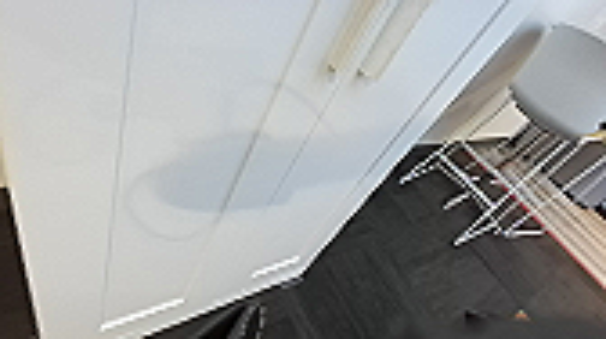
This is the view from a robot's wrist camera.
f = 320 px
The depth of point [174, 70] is 36.1 cm.
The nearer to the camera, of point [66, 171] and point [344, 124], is point [66, 171].
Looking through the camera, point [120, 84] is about 34.2 cm away.
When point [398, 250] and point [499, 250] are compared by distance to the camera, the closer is point [398, 250].
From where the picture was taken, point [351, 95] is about 55.0 cm away.
